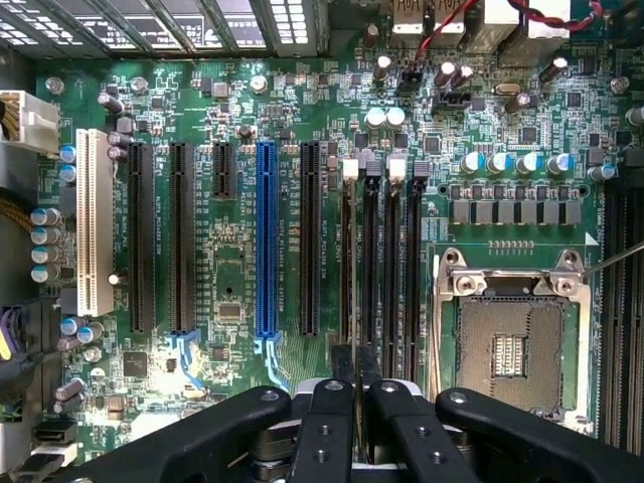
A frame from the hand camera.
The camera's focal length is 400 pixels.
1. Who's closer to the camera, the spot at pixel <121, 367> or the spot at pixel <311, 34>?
It looks like the spot at pixel <311, 34> is nearer.
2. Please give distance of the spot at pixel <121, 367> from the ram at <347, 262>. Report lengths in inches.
That's roughly 4.8 inches.
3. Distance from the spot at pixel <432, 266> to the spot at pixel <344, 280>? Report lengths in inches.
Roughly 1.7 inches in a straight line.
